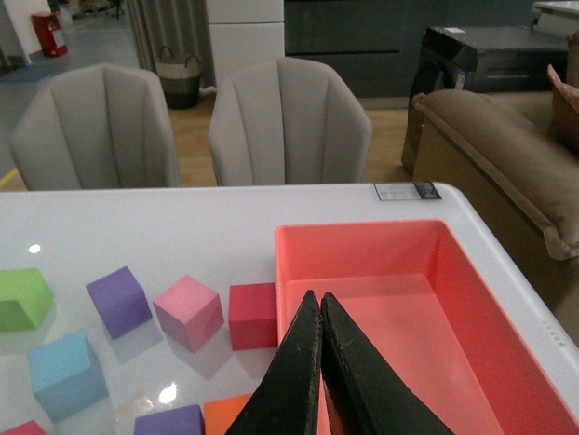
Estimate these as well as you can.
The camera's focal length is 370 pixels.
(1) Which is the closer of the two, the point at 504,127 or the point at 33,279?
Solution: point at 33,279
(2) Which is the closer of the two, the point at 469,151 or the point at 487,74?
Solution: point at 469,151
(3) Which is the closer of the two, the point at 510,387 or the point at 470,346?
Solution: point at 510,387
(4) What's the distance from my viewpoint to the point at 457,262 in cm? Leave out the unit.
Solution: 49.3
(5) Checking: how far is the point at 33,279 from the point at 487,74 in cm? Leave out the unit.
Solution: 181.5
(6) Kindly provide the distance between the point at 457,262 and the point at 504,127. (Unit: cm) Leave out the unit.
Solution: 91.0
